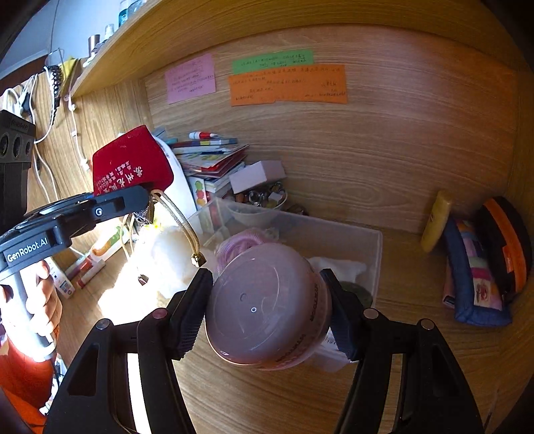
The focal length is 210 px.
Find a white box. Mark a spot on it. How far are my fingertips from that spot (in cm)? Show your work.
Where the fingertips would meet: pixel (265, 278), depth ≈ 12.9 cm
White box: pixel (267, 171), depth ≈ 32.1 cm
Ahead = object depth - fingertip depth = 32.1 - 12.9 = 19.2 cm
Right of the fingertips ≈ 0.5 cm
Down from the fingertips ≈ -11.8 cm
Straight-line distance = √(ahead² + right² + down²) = √(19.2² + 0.5² + (-11.8)²) = 22.5 cm
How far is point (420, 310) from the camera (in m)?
0.192
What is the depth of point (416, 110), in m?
0.204
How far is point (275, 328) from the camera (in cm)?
6.6
